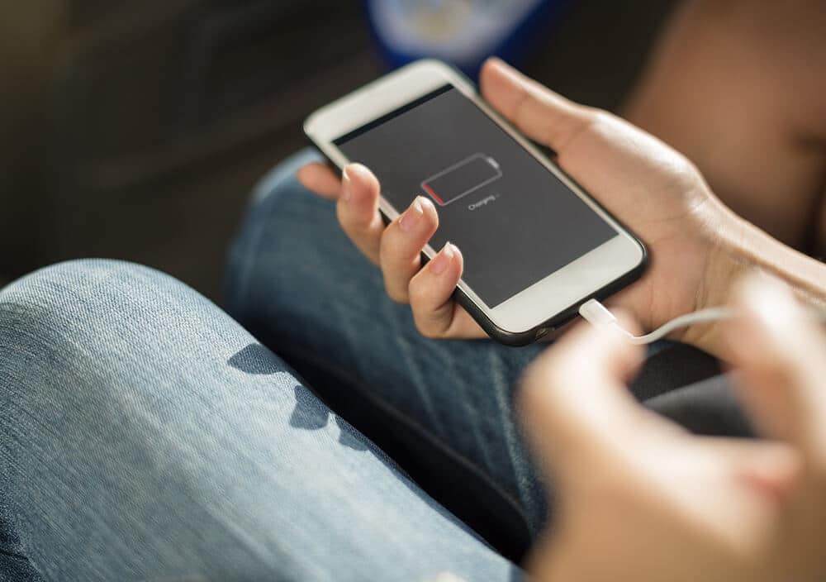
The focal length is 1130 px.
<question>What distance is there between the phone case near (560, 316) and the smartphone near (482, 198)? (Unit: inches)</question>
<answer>2.3 inches.</answer>
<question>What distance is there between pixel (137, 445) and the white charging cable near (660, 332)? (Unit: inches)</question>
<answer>7.2 inches.</answer>
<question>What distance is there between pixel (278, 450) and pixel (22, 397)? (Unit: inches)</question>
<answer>3.7 inches.</answer>
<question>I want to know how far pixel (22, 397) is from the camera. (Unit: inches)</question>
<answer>15.4 inches.</answer>
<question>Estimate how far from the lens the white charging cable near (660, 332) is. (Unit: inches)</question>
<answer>15.7 inches.</answer>
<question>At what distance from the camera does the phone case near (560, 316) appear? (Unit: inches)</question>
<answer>16.4 inches.</answer>
